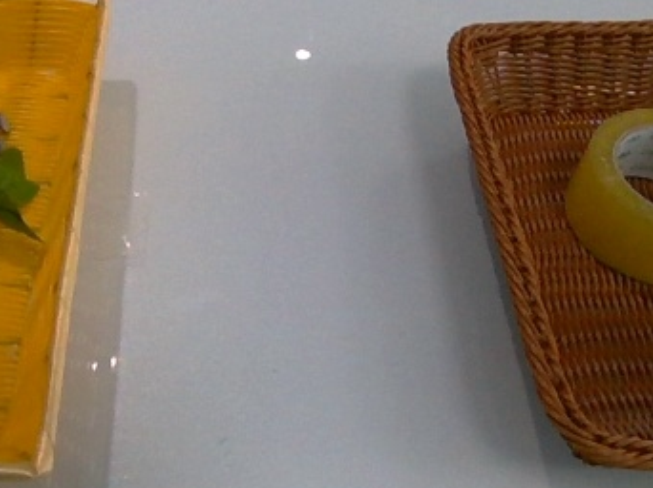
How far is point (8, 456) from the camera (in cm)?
36.5
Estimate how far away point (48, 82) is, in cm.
60.7
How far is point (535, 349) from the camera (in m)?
0.384
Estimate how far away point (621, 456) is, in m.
0.350
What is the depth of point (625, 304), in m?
0.471
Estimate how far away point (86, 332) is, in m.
0.465
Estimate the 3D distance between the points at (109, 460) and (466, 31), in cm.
39.0
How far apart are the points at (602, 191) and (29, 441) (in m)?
0.378
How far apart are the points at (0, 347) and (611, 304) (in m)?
0.383
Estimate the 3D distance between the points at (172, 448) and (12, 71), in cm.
35.0
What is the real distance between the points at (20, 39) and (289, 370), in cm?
36.1
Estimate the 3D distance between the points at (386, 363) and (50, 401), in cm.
20.5
